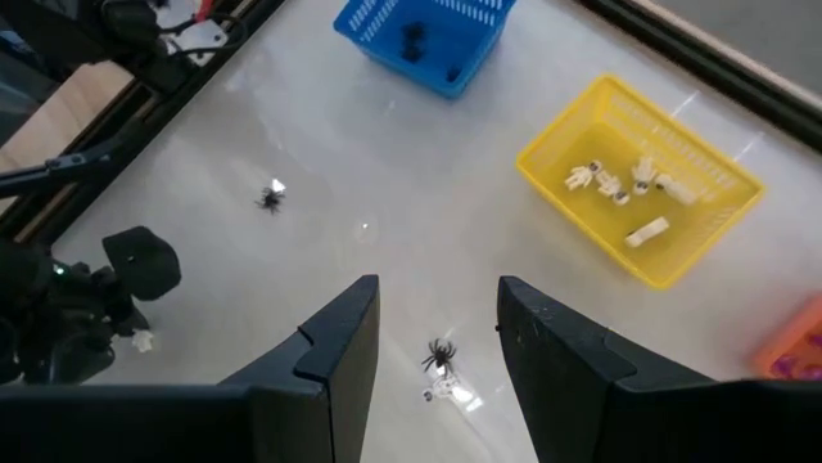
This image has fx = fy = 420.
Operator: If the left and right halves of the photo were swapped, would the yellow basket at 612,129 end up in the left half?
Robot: yes
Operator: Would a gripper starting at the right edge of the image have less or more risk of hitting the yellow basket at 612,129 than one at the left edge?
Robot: more
